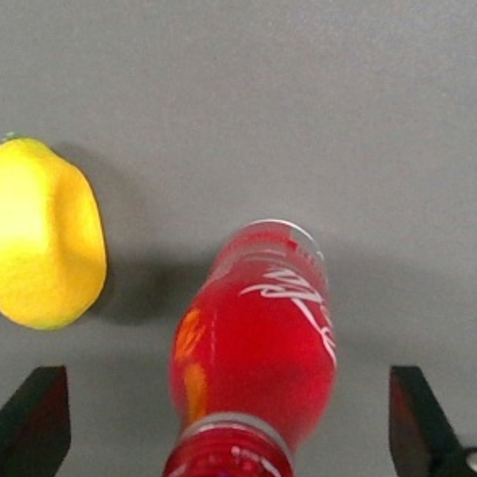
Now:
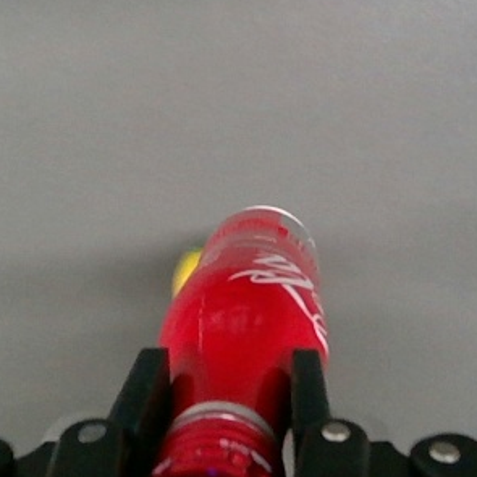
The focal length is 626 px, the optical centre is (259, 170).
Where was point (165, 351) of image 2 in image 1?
on the gripper
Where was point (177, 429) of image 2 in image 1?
on the gripper
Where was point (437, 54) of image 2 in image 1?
out of view
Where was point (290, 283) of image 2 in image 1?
moved
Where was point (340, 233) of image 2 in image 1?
[218, 133]
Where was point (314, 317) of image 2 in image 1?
moved
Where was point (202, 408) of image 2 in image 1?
moved
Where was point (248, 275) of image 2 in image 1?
moved
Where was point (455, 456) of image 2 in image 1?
on the gripper
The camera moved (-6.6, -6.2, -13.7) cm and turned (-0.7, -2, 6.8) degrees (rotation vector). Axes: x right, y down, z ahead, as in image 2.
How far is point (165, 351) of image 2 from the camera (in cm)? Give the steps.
Match in image 1: it moves with the camera, so can't triangulate
Depth ~ 15.0 cm
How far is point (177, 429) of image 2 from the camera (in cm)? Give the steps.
Match in image 1: it moves with the camera, so can't triangulate
Depth ~ 11.9 cm
